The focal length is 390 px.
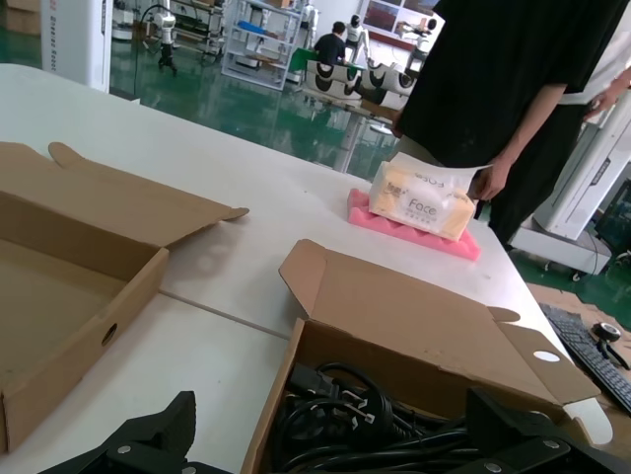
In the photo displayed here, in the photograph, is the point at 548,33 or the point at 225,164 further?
the point at 548,33

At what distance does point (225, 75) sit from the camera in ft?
20.32

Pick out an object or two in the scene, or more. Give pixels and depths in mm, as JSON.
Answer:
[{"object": "person", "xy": [512, 88], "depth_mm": 919}]

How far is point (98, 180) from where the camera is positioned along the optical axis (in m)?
0.53

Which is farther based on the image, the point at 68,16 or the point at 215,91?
the point at 215,91

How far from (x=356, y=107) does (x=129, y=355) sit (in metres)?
1.90

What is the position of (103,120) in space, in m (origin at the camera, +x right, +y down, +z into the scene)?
(-0.431, -0.238, 0.770)

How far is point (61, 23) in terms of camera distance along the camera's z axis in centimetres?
233.9

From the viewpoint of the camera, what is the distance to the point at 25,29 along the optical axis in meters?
4.94

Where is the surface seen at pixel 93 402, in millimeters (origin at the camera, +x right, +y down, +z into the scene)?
(-159, 115, 271)

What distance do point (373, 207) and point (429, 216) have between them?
9.2cm

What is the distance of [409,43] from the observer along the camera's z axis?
6448 millimetres

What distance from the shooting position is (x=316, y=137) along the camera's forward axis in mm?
4777

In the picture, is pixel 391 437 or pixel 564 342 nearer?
pixel 391 437

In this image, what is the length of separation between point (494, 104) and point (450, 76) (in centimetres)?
12.8

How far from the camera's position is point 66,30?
92.73 inches

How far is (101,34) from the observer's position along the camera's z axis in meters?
2.46

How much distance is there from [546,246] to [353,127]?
1.35 metres
